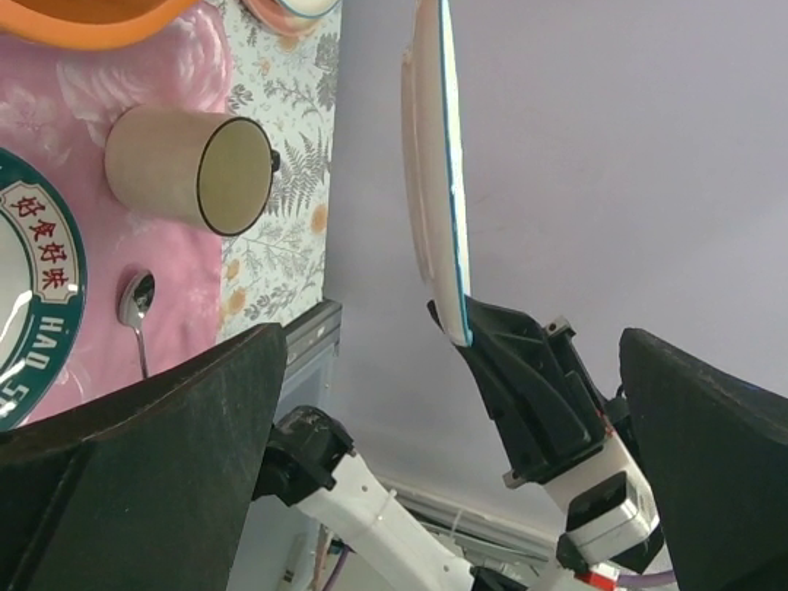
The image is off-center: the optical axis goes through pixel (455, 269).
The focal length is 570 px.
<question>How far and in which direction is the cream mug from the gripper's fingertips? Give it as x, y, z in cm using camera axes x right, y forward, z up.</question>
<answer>(-17.3, 22.8, 8.5)</answer>
